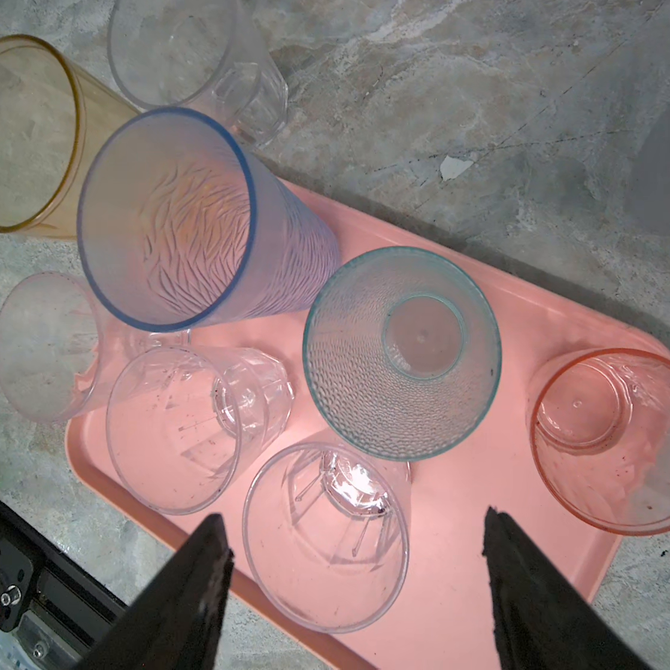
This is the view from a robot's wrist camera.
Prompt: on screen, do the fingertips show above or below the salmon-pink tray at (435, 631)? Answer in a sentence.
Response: In the image, the fingertips are above the salmon-pink tray at (435, 631).

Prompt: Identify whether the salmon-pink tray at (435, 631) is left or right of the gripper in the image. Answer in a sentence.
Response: The salmon-pink tray is positioned to the gripper's right.

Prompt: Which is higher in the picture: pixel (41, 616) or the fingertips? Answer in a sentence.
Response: In the picture, the fingertips appear higher than pixel (41, 616).

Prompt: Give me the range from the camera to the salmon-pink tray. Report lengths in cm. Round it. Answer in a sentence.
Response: From the lens, the salmon-pink tray is about 27cm away.

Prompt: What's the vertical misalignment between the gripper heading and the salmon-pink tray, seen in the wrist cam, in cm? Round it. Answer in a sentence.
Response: In tool coordinates, the vertical delta from the gripper's pointing axis to the salmon-pink tray is 21cm down.

